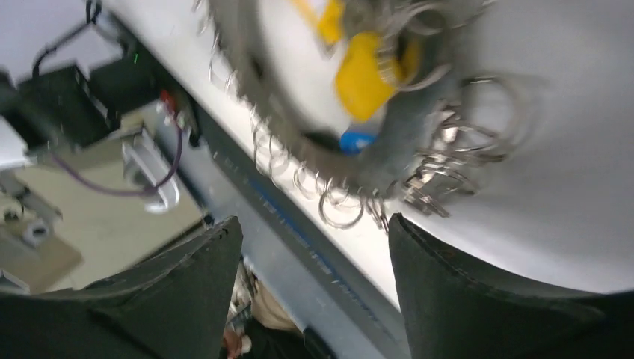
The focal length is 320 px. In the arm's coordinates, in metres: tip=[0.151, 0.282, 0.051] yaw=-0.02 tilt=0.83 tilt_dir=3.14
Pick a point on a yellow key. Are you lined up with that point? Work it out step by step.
Yellow key: at (364, 91)
Spot straight below the gripper: (361, 185)
Gap right in the image ~ 0.000 m
Gap up in the image ~ 0.059 m
Image right, in the arm's axes = (cos(yaw), sin(yaw)) = (cos(-0.02), sin(-0.02)) = (1.000, -0.020)
Image up, in the arm's axes = (-sin(yaw), cos(yaw)) = (0.020, 1.000)
Move = gap right * image right + gap up * image up = 0.000 * (1.000, -0.020) + 0.059 * (0.020, 1.000) = (0.001, 0.059) m
New position = tip + move = (0.151, 0.282) + (0.001, 0.059) = (0.152, 0.341) m
Distance to move = sqrt(0.001**2 + 0.059**2) = 0.059 m
Lined up (within 0.02 m)? 0.059 >= 0.02, so no
